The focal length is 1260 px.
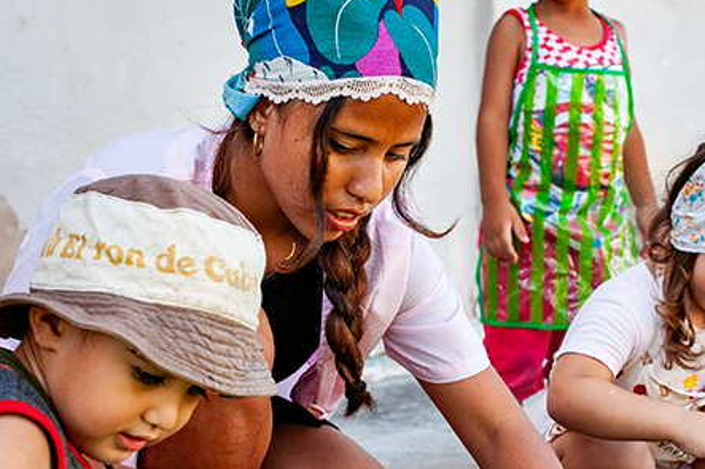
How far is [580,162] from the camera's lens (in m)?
4.10

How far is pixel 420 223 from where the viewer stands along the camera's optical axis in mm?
2445

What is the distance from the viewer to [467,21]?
659cm

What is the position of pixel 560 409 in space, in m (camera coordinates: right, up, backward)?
(0.47, -0.40, -2.82)

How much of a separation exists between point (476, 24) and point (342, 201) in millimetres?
4689

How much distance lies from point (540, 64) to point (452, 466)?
1411mm

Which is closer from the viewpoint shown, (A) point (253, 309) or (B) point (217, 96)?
(A) point (253, 309)

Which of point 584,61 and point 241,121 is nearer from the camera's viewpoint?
point 241,121

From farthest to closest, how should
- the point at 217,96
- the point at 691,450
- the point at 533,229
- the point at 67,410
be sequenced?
the point at 217,96
the point at 533,229
the point at 691,450
the point at 67,410

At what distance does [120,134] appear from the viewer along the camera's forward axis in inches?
202

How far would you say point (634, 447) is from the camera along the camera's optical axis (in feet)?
9.45

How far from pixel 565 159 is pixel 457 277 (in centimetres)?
242

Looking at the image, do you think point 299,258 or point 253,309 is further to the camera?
point 299,258

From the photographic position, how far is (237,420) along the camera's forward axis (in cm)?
230

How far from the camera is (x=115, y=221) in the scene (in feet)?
5.42

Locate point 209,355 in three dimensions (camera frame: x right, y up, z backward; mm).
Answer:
(-186, -158, -1646)

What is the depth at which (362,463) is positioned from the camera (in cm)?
259

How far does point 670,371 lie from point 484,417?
2.78 ft

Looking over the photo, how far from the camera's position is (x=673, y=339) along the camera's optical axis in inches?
118

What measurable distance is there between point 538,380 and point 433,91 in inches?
82.0

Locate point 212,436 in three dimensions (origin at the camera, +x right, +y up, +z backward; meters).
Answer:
(-0.26, -0.37, -2.30)

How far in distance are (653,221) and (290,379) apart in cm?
112

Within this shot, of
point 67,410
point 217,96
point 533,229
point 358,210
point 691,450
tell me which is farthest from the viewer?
point 217,96
